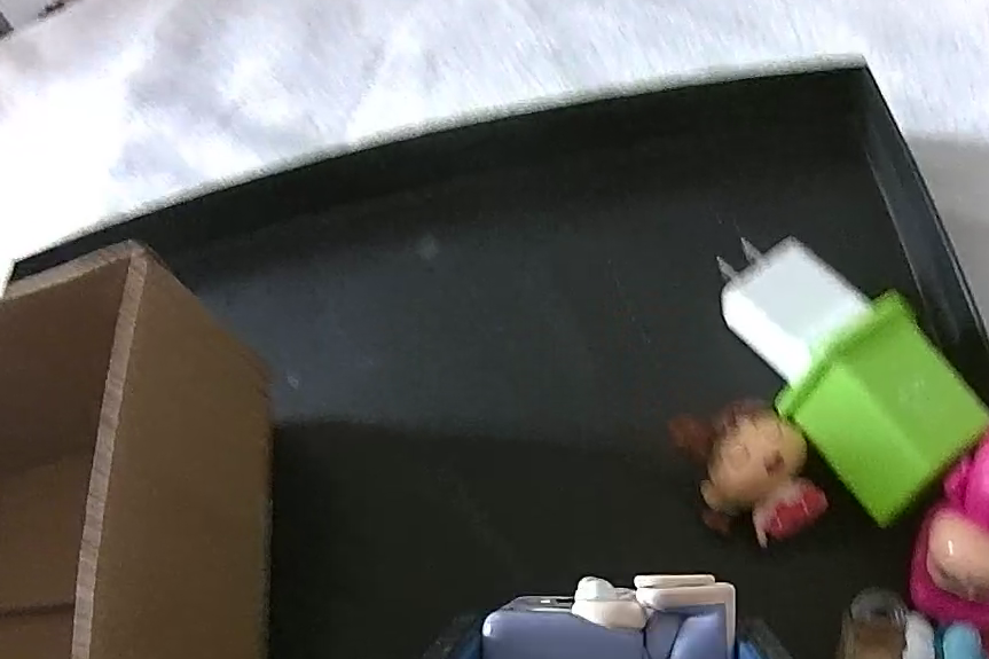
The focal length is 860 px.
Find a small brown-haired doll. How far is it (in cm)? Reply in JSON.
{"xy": [755, 456], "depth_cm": 24.9}
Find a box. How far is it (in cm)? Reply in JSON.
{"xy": [48, 493], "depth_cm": 29.2}
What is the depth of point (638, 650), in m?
0.121
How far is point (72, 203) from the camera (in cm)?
41.9
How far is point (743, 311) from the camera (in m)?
0.285
